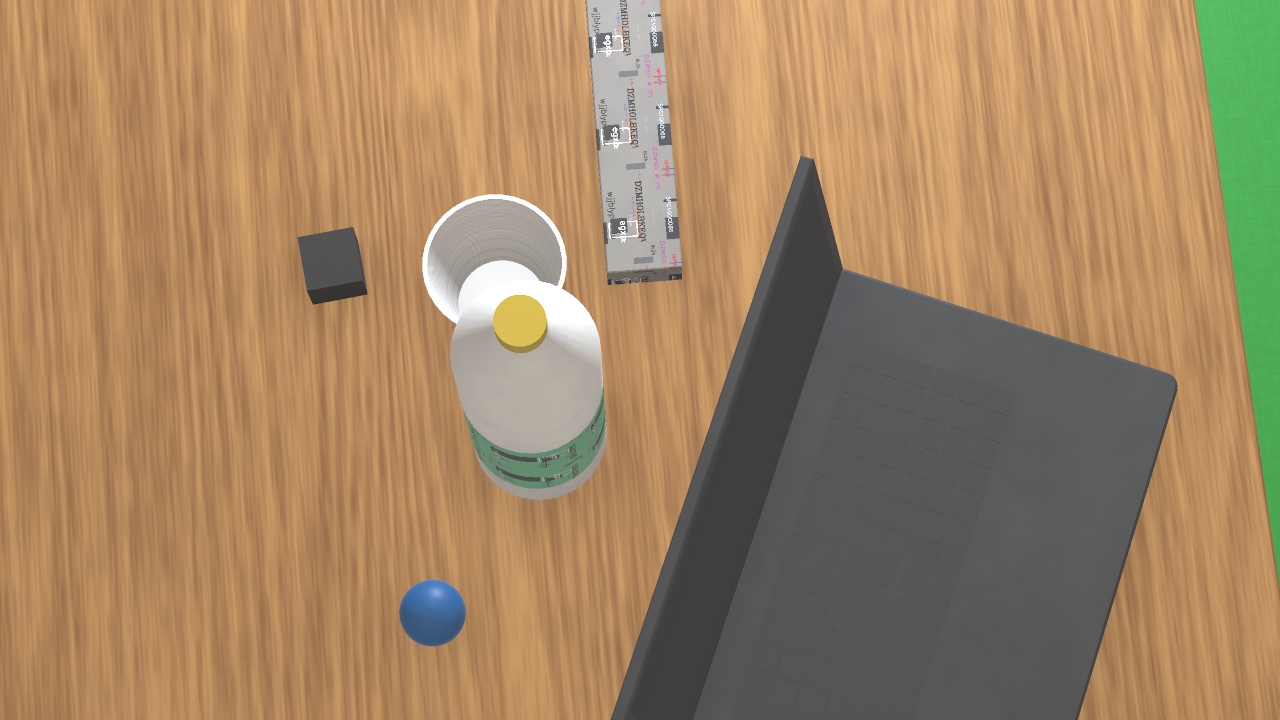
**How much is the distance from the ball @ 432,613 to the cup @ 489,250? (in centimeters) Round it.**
25

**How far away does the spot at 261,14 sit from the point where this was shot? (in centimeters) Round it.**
204

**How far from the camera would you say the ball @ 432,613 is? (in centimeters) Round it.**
190

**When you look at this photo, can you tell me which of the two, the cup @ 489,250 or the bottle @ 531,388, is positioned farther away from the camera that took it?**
cup

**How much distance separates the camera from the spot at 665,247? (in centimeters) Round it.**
197

